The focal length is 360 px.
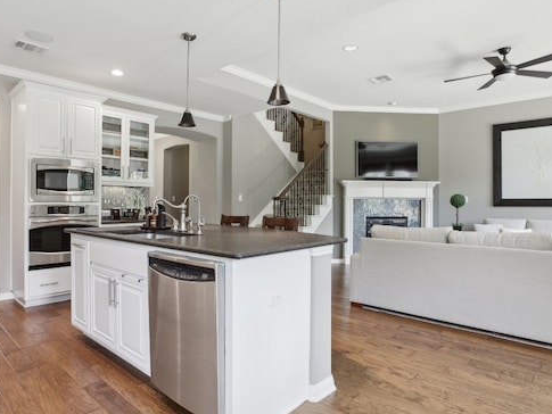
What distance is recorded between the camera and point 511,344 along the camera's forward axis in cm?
311

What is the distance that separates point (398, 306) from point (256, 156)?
414 centimetres

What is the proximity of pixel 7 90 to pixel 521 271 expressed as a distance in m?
5.66

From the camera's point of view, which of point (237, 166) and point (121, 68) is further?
point (237, 166)

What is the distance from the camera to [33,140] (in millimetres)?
3875

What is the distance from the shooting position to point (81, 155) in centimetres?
429

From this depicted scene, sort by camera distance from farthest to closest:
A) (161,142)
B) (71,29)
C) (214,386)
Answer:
1. (161,142)
2. (71,29)
3. (214,386)

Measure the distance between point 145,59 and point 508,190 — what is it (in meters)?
6.29

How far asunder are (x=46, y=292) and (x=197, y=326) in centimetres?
316

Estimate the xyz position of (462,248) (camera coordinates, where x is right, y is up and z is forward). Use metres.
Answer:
(1.69, -0.38, 3.37)

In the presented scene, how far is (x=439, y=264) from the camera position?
11.4 feet

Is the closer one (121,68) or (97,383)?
(97,383)

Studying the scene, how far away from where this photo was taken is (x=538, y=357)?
2848 mm

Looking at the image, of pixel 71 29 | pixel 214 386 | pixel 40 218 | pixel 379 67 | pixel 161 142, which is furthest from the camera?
pixel 161 142

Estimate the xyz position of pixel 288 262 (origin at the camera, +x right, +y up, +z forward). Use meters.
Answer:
(0.07, -0.31, 2.01)

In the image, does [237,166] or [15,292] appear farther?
[237,166]

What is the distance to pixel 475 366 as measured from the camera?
2.66 meters

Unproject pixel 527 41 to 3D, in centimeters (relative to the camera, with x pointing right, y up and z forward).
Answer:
(285, 188, 428)

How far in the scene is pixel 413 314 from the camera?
3.67 metres

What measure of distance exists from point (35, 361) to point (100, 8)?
2747mm

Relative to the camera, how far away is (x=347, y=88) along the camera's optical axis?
594cm

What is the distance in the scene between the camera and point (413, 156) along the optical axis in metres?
7.20

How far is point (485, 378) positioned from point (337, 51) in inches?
146
